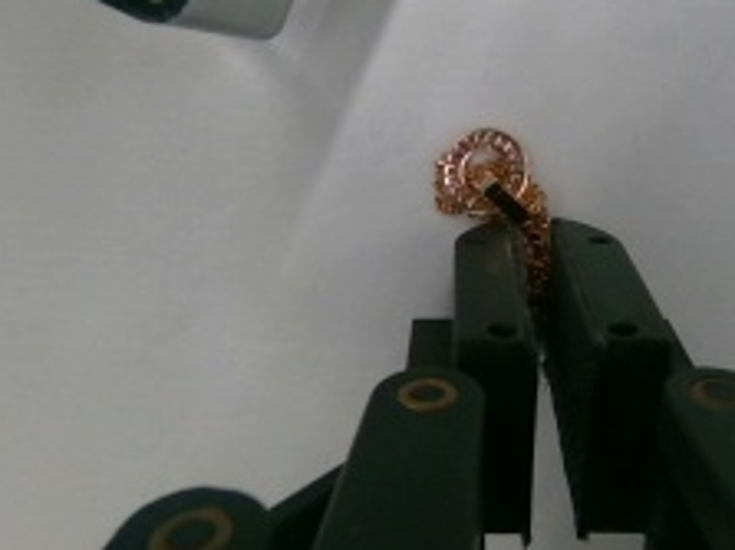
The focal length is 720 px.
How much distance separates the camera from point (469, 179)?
10 cm
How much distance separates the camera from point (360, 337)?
11 cm
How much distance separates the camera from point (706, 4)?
9 cm
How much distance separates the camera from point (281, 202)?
11 cm
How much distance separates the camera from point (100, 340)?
12 cm
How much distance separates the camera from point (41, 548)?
13 cm
